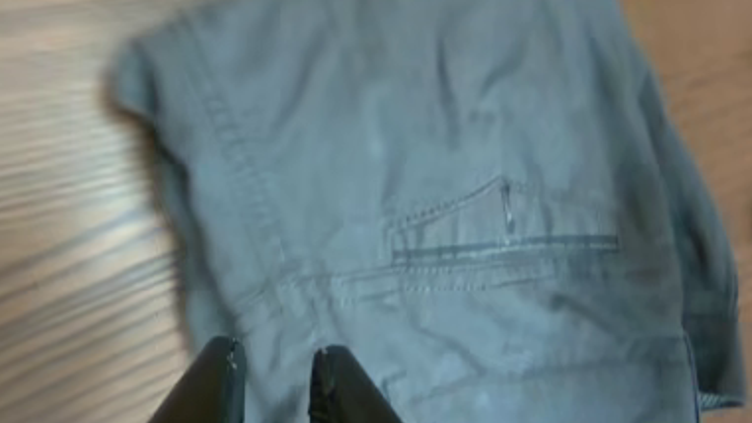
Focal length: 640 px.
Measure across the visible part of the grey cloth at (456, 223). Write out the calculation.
Physical size ≈ 25.0 cm
Endpoints: (188, 311), (684, 149)
Size in pixels = √((684 - 188)² + (311 - 149)²) = 522 px
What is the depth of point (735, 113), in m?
0.415
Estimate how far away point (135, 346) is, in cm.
27.3
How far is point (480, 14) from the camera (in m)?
0.298
